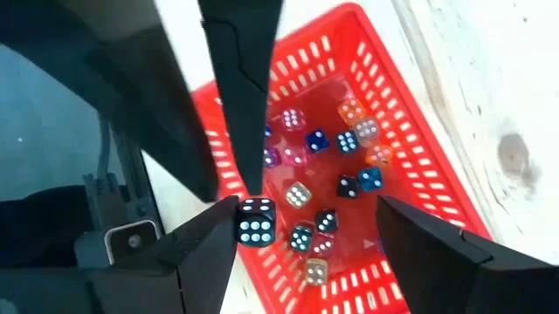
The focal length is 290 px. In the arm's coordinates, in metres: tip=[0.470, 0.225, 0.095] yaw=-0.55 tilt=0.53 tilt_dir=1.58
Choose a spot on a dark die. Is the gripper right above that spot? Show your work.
Dark die: at (256, 221)
Spot straight below the gripper: (337, 194)
Error right in the image ≈ -0.016 m
Error up in the image ≈ -0.005 m
Image right, in the arm's axes = (cos(yaw), sin(yaw)) = (cos(-0.55), sin(-0.55)) = (0.853, -0.523)
Image up, in the arm's axes = (-sin(yaw), cos(yaw)) = (0.523, 0.853)
Move = error right · image right + error up · image up = -0.016 · (0.853, -0.523) + (-0.005) · (0.523, 0.853) = (-0.016, 0.004) m
Target = tip + move = (0.470, 0.225) + (-0.016, 0.004) = (0.454, 0.229) m
Length of the move = √((-0.016)² + 0.004²) = 0.016 m
Lined up (within 0.02 m)? 0.016 < 0.02, so yes
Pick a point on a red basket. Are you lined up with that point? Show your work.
Red basket: at (410, 139)
Spot straight below the gripper: (337, 194)
Error right in the image ≈ 0.043 m
Error up in the image ≈ 0.031 m
Image right, in the arm's axes = (cos(yaw), sin(yaw)) = (cos(-0.55), sin(-0.55)) = (0.853, -0.523)
Image up, in the arm's axes = (-sin(yaw), cos(yaw)) = (0.523, 0.853)
Move = error right · image right + error up · image up = 0.043 · (0.853, -0.523) + 0.031 · (0.523, 0.853) = (0.053, 0.004) m
Target = tip + move = (0.470, 0.225) + (0.053, 0.004) = (0.523, 0.229) m
Length of the move = √(0.053² + 0.004²) = 0.053 m
Lined up (within 0.02 m)? 0.053 ≥ 0.02, so no
